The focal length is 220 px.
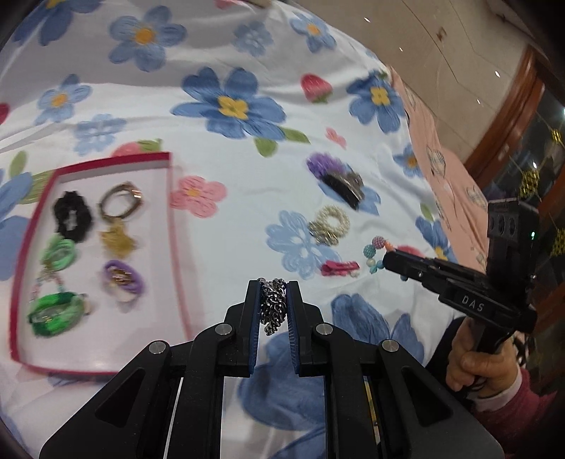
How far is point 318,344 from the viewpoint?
0.073 metres

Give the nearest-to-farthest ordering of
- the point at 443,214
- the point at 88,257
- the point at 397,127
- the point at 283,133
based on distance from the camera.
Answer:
the point at 88,257 < the point at 283,133 < the point at 397,127 < the point at 443,214

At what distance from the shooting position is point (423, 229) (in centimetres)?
50.0

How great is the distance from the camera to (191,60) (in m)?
0.360

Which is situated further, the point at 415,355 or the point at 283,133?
the point at 283,133

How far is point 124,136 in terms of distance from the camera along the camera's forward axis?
299 mm

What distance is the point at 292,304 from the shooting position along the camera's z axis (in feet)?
0.309

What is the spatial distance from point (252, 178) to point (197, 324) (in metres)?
0.237

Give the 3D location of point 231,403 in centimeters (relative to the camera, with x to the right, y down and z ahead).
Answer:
(-3.2, 13.5, 13.1)

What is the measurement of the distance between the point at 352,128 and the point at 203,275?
64.2 cm

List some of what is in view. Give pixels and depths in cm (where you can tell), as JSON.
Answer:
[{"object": "limp silver chain bracelet", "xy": [272, 307]}, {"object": "flowered bedspread", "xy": [247, 211], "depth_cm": 29.5}]

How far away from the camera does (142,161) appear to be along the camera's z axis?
0.910 ft

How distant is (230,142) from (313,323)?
14.53 inches

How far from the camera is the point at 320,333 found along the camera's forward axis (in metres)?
0.074

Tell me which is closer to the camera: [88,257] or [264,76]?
[88,257]

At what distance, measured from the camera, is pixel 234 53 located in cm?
40.2

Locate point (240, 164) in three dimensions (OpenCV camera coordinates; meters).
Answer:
(-0.054, -0.113, 0.349)

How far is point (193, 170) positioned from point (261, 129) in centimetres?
21.9
